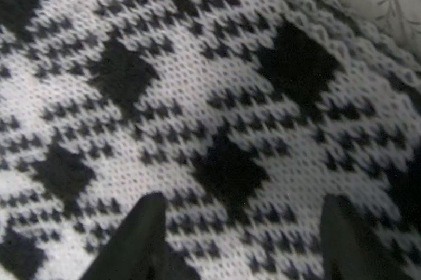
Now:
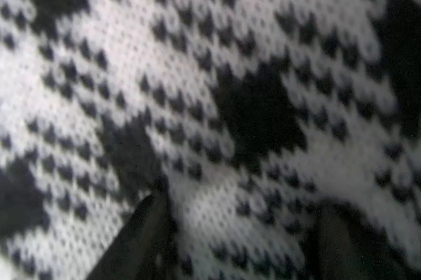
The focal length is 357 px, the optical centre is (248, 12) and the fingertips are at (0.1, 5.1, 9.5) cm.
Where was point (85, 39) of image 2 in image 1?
[99, 200]
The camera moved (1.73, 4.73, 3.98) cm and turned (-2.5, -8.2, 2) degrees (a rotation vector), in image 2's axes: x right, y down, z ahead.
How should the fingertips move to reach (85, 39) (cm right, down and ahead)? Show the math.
Match in image 1: (99, 200)
Lens distortion: small, but non-square pixels can throw off triangulation
Depth ≈ 9.3 cm
Right of the camera = (x - centre x) × depth / focal length = (85 - 248) × 9.3 / 357 = -4.2 cm
Down from the camera = (y - centre y) × depth / focal length = (39 - 12) × 9.3 / 357 = 0.7 cm
From the fingertips = (right, down, depth) - fingertips = (-4.2, 0.7, 9.3) - (0.1, 5.1, 9.5) = (-4.3, -4.4, -0.2) cm
Is that point where the fingertips would close? no
